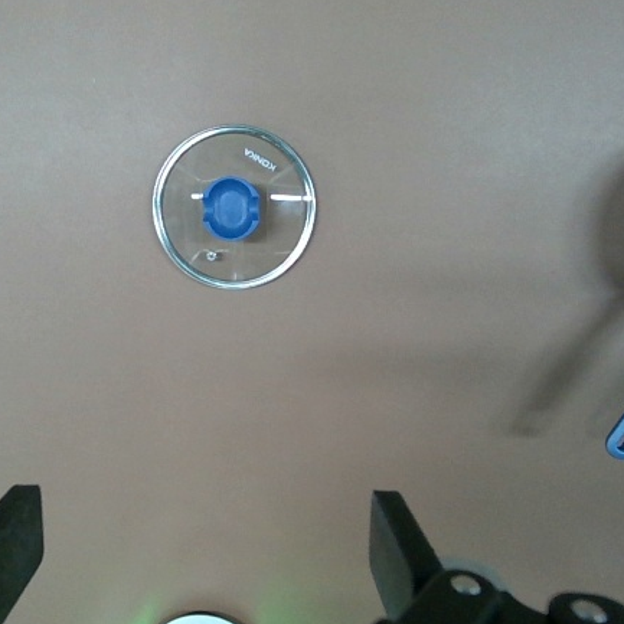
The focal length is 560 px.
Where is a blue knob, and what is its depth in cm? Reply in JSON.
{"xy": [229, 198], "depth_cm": 53.9}
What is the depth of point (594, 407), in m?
0.624
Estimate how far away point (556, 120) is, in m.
0.565
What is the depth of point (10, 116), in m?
0.593
